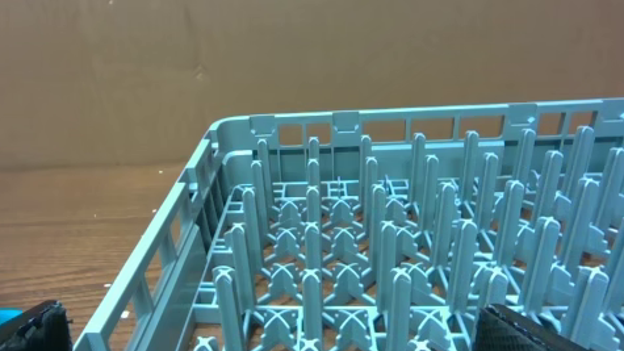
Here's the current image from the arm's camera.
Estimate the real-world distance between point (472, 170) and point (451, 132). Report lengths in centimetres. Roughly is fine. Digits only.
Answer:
5
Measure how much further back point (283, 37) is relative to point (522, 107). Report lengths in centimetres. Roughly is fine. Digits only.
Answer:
10
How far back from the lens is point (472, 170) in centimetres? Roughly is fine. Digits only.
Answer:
46
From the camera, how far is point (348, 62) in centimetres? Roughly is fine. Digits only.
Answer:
58
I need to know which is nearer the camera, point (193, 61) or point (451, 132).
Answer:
point (451, 132)
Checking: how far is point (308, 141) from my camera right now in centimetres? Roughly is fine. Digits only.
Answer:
50
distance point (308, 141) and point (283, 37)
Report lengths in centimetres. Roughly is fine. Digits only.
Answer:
16
